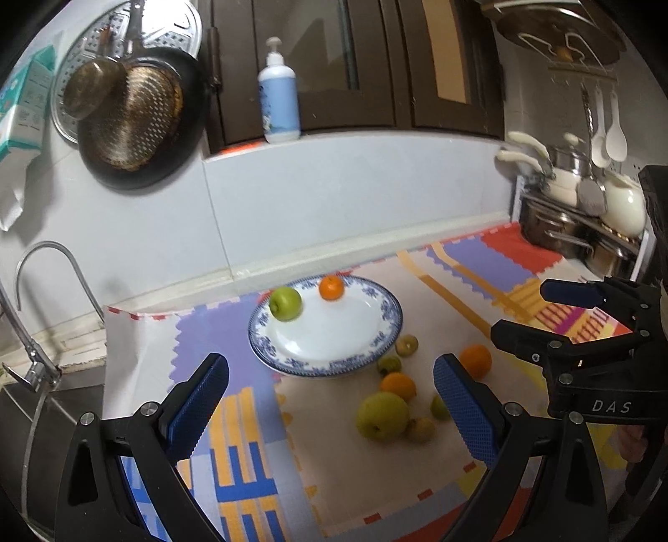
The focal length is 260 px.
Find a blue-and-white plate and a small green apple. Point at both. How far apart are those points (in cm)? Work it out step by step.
Blue-and-white plate: pixel (342, 335), depth ≈ 34.1 cm
Small green apple: pixel (284, 299), depth ≈ 35.8 cm
Offset in the image plane ≈ 9.4 cm
Depth offset = 35.8 − 34.1 = 1.7 cm
Distance = √(offset in the image plane² + depth offset²) = √(9.4² + 1.7²) = 9.6 cm
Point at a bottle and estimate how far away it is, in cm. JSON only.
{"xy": [277, 79], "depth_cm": 29.0}
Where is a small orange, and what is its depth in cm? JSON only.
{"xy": [400, 385], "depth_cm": 23.6}
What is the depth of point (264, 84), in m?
0.294
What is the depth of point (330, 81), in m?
0.376
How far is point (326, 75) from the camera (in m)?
0.367
